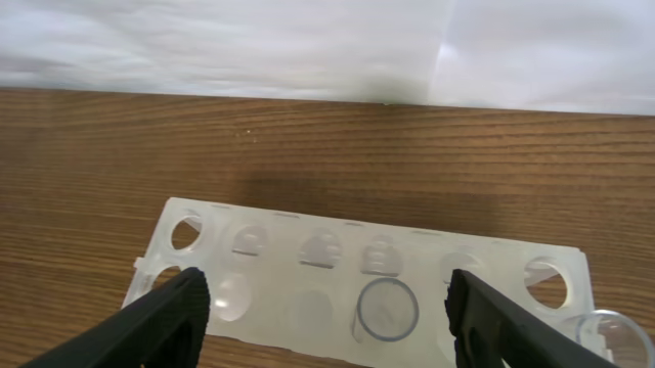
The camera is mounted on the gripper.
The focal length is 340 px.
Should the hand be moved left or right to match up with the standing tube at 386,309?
right
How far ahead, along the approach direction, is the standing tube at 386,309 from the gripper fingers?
around 20 millimeters
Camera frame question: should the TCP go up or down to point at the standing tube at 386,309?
down
